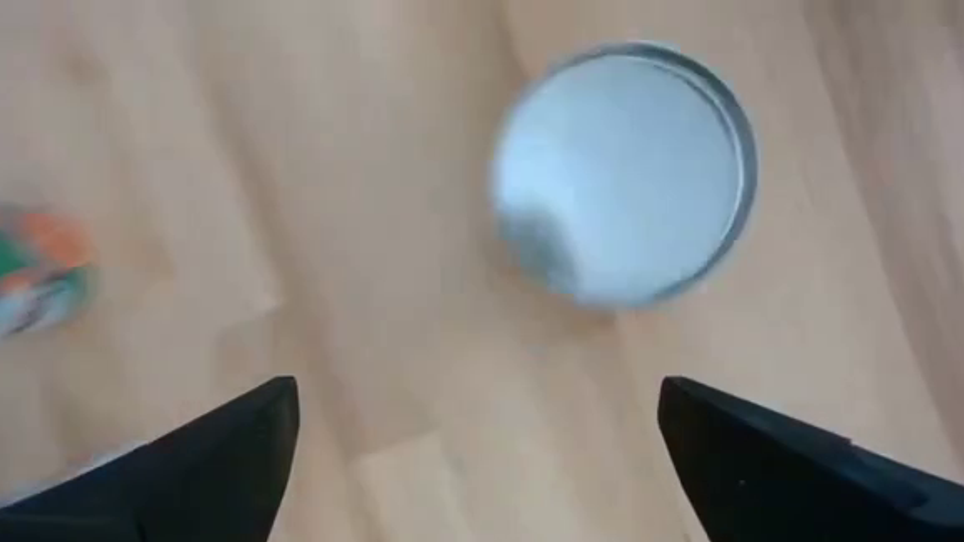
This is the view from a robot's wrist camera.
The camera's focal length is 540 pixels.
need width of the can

68 mm

